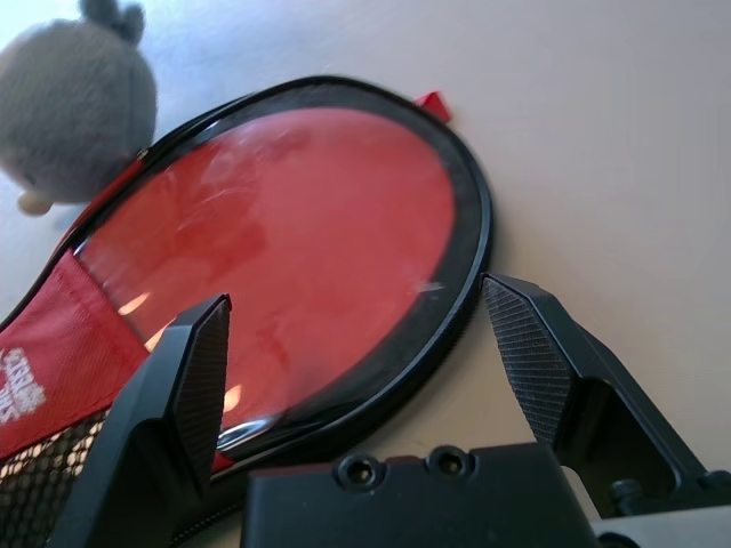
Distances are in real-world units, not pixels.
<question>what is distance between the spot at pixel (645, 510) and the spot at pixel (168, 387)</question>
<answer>Around 3.3 in.</answer>
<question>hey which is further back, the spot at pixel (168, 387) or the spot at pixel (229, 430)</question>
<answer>The spot at pixel (229, 430).</answer>
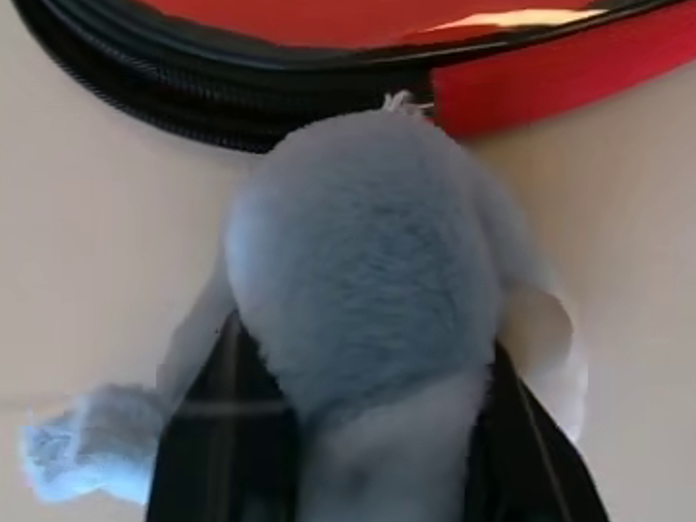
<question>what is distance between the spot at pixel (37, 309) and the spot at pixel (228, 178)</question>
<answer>Around 2.1 in.</answer>
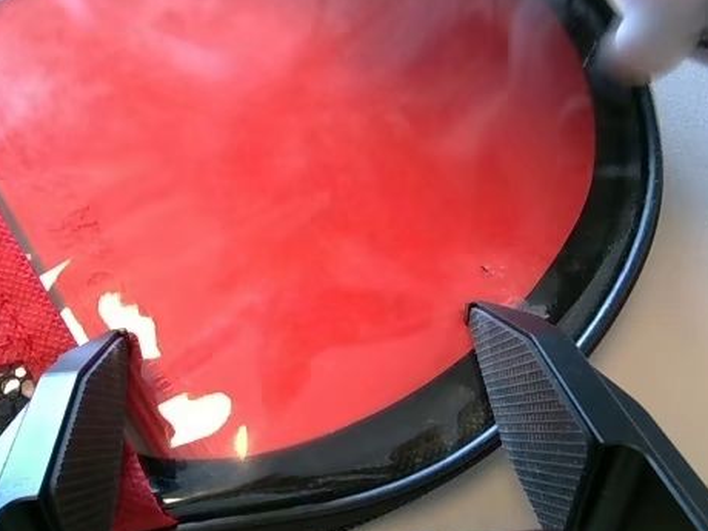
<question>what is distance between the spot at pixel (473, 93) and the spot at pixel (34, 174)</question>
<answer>Around 4.5 in.</answer>
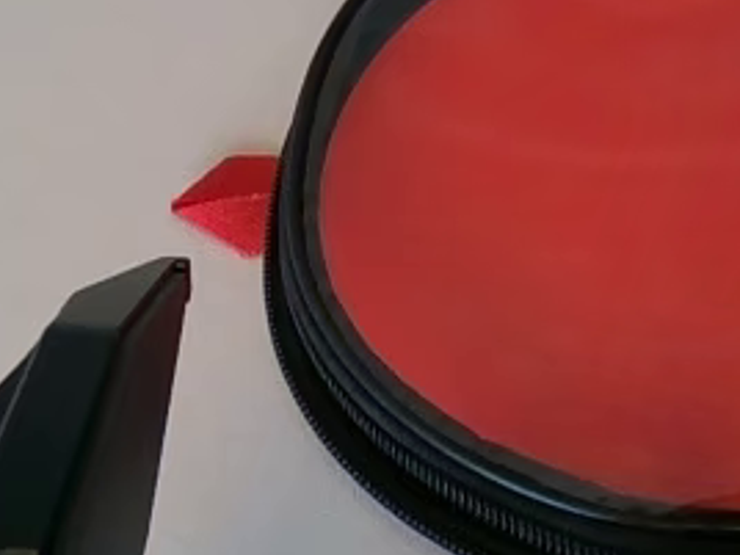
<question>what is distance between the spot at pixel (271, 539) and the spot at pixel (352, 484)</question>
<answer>Around 0.8 in.</answer>
